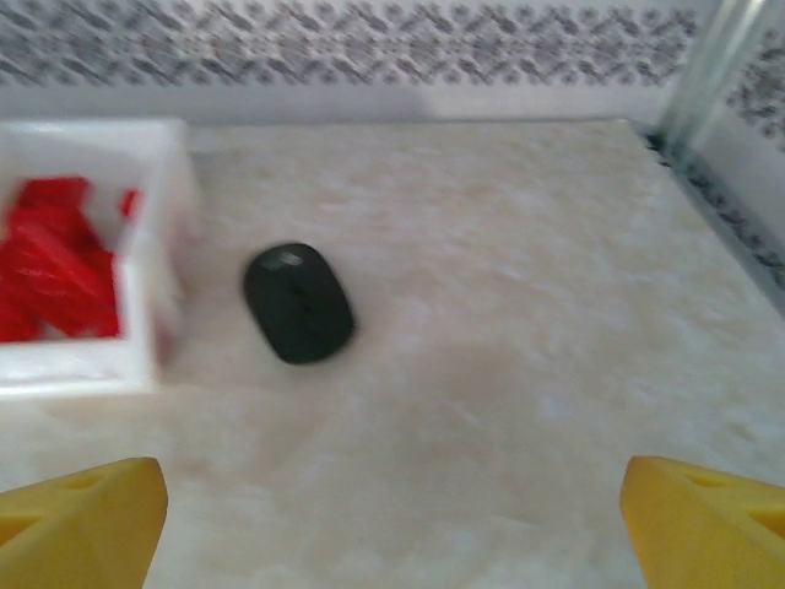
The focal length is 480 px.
The red legos @ [55, 276] sits 10.7 inches from the camera.
The black mouse @ [298, 302] is at a depth of 11.4 inches.
The real-world width of the black mouse @ [298, 302] is close to 2.2 inches.
